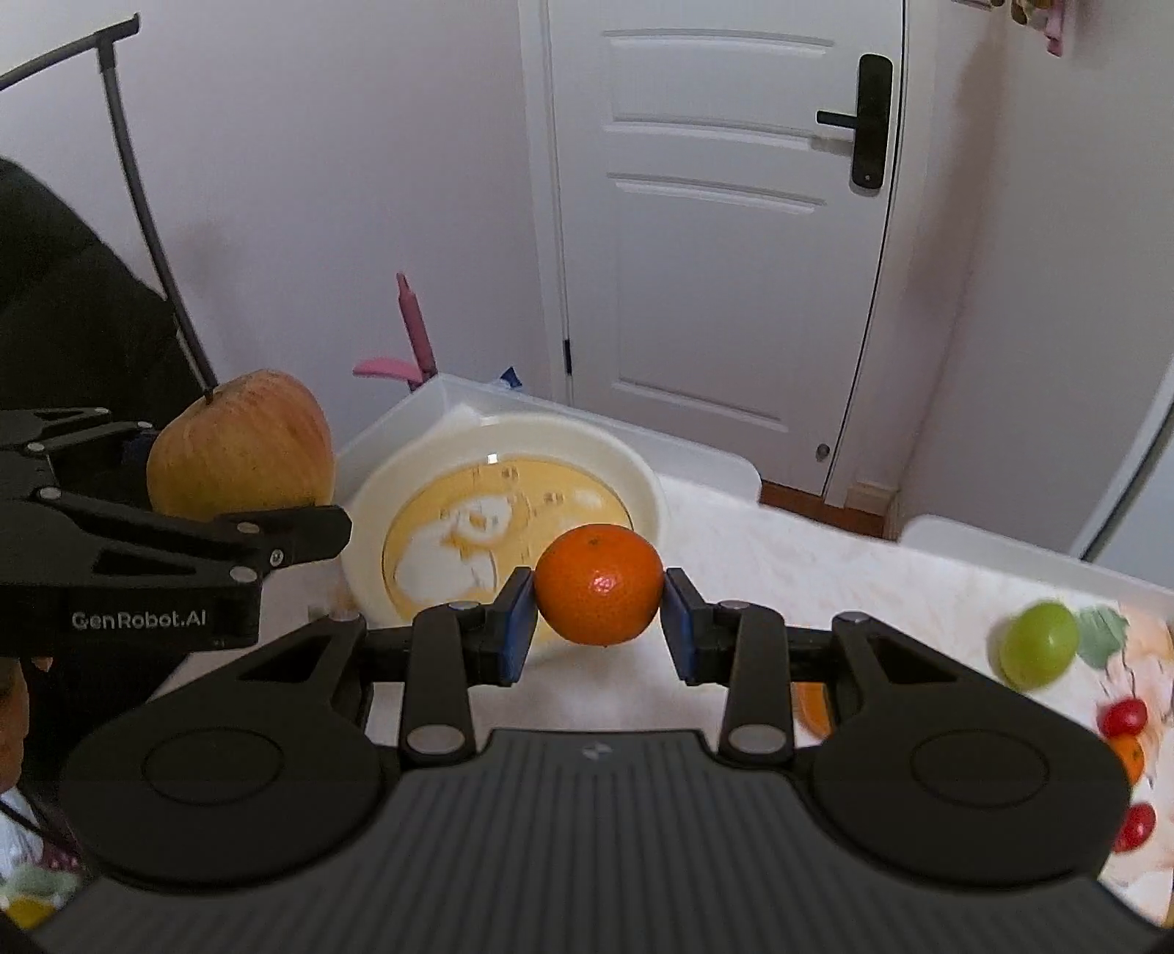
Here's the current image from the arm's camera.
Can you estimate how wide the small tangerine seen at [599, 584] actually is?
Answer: 32mm
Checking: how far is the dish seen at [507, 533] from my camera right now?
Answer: 349mm
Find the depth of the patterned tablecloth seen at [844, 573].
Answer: 314mm
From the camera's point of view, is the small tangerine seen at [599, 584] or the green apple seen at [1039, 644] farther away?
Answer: The green apple
